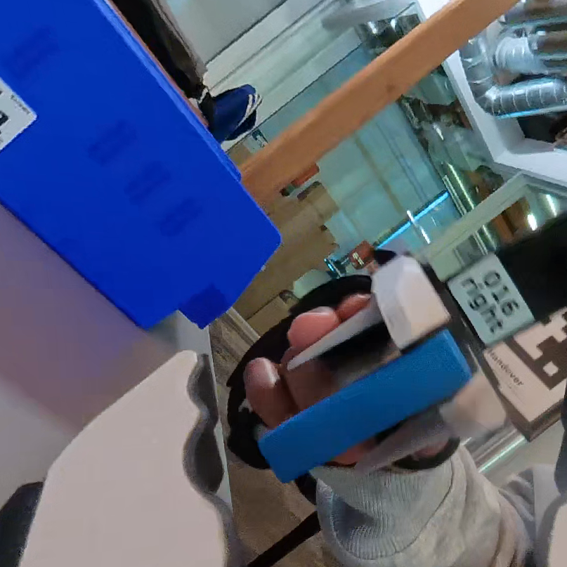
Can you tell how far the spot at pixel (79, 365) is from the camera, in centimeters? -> 27.0 cm
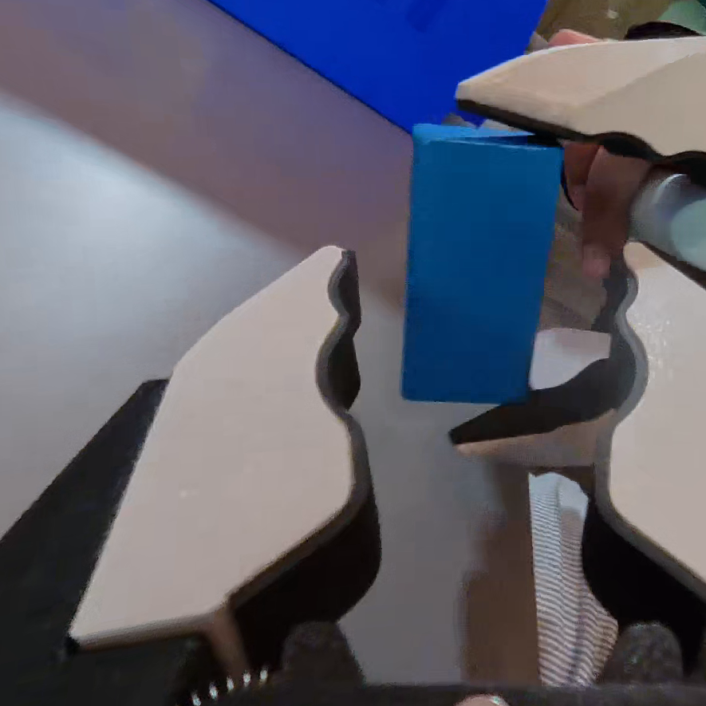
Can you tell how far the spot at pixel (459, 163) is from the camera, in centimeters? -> 12.1 cm
